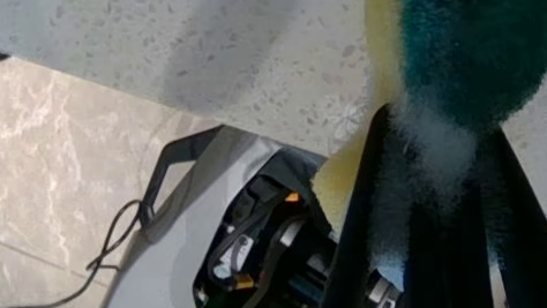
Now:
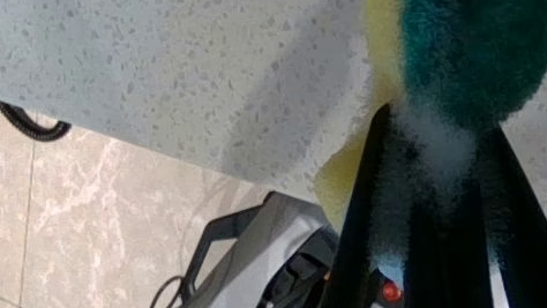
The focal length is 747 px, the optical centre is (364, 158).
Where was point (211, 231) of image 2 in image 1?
[169, 153]
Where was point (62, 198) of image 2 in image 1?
[13, 121]
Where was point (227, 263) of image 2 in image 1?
[186, 186]
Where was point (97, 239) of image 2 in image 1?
[51, 162]
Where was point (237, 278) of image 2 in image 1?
[196, 201]
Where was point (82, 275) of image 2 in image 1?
[38, 199]
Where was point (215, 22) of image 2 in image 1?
out of view
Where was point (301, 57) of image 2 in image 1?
out of view
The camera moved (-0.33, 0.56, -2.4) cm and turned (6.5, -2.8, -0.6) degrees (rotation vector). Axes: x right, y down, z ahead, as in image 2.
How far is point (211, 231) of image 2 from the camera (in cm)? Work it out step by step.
In image 1: (169, 153)
Lens distortion: small
Corrected for the turn = (169, 153) rotated by (-6.5, 2.8, 0.6) degrees = (206, 236)
Disparity in x = 206 - 211 = -5 px, too small to triangulate
Depth by eye ~ 116.2 cm
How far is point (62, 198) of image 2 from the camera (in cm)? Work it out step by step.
In image 1: (13, 121)
Lens distortion: small
Corrected for the turn = (13, 121) rotated by (-6.5, 2.8, 0.6) degrees = (56, 202)
Disparity in x = 56 - 62 = -6 px, too small to triangulate
Depth by eye ~ 152.7 cm
